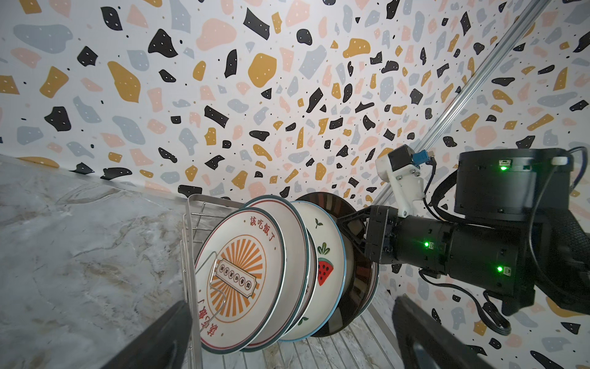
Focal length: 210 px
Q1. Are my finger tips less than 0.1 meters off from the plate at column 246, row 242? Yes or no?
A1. no

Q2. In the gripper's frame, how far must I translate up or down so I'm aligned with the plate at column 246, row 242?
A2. down by 0.116 meters

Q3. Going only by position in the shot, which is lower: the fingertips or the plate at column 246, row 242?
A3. the fingertips

